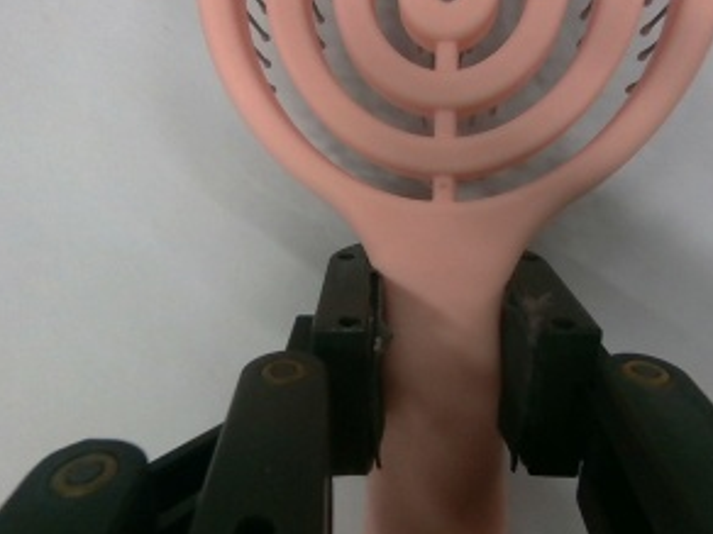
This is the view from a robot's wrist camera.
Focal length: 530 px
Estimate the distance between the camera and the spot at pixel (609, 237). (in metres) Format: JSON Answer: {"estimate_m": 0.112}
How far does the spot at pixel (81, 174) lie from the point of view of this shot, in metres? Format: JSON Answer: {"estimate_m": 0.117}
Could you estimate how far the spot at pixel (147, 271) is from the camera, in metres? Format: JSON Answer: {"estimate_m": 0.117}
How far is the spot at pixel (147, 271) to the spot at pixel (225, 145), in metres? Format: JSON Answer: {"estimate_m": 0.032}
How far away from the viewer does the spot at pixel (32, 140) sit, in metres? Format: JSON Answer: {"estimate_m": 0.117}
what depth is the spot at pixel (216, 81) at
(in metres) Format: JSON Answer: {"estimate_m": 0.115}
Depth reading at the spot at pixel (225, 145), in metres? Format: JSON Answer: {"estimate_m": 0.115}
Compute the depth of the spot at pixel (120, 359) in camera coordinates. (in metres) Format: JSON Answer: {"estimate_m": 0.117}
